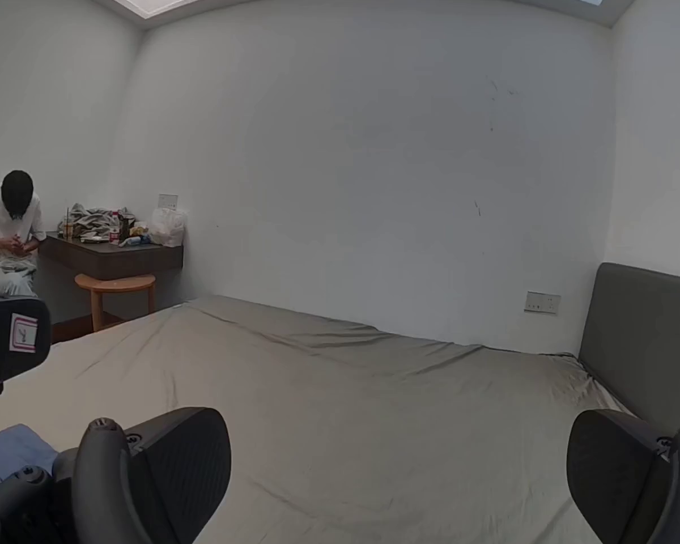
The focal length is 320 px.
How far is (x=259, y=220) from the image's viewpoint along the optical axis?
1673 mm

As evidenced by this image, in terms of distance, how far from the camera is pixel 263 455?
62.8 centimetres

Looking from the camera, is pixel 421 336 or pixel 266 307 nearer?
pixel 421 336

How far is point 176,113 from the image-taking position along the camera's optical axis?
1794 millimetres

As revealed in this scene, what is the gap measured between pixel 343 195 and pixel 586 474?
5.008ft

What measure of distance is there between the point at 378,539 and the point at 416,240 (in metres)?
1.227

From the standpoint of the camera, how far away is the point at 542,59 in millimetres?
1154

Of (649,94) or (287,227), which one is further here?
(287,227)

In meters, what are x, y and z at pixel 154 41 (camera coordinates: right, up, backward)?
(-1.529, 1.723, -1.834)

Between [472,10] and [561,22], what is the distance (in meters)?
0.504

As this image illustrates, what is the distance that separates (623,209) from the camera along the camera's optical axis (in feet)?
3.411

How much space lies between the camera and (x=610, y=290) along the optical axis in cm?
103.2

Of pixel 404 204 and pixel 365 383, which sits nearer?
pixel 365 383

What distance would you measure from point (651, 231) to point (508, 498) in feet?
3.640

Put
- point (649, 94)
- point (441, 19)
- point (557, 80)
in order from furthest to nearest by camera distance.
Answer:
point (441, 19) > point (557, 80) > point (649, 94)

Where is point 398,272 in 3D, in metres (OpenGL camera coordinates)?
(0.273, -0.004, -1.491)

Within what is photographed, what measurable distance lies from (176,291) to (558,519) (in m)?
2.118

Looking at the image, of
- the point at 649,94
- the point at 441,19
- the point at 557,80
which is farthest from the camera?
the point at 441,19

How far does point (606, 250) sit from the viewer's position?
1181mm

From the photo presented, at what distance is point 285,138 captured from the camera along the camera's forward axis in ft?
5.201

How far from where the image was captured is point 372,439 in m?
0.722

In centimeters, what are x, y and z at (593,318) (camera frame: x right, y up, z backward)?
(114.0, -22.5, -114.8)

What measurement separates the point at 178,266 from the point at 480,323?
67.56 inches
